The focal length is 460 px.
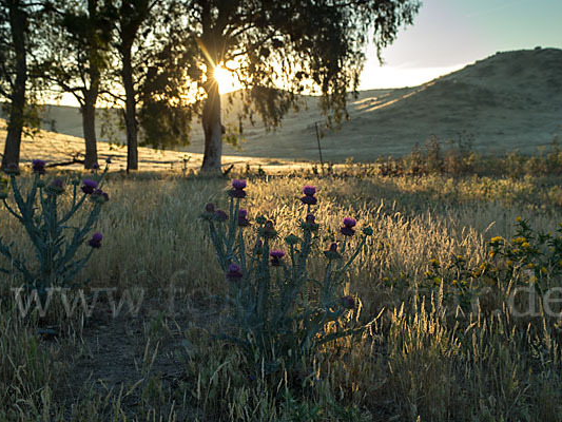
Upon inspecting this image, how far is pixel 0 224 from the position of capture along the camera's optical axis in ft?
16.6

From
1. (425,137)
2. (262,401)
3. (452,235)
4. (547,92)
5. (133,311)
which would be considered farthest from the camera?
(547,92)

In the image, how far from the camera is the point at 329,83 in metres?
15.3

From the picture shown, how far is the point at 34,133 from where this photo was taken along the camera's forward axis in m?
16.4

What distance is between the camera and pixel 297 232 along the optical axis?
4638 mm

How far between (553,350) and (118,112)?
64.5 feet

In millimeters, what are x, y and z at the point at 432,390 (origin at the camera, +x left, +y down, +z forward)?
(-733, 868, 2187)

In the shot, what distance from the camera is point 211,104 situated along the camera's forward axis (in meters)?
18.1

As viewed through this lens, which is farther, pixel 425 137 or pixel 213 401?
pixel 425 137

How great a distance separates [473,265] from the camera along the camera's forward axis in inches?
157

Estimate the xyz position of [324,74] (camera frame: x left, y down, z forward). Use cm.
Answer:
(-144, -455, 1515)

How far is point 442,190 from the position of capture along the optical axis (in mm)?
9163

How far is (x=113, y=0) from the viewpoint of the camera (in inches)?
640

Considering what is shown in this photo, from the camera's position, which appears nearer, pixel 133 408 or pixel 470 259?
pixel 133 408

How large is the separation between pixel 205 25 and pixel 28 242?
14009 millimetres

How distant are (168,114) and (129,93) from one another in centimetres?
207

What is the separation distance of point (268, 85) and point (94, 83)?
677 cm

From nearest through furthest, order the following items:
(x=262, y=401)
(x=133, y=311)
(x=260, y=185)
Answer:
(x=262, y=401) → (x=133, y=311) → (x=260, y=185)

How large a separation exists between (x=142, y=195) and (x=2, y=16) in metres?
11.7

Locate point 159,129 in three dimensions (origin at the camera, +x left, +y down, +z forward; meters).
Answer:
(5.04, -3.40, 19.04)

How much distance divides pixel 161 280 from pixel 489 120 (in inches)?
2180

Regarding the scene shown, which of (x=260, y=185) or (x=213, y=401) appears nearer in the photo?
(x=213, y=401)

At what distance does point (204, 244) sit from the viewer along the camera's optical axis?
472cm
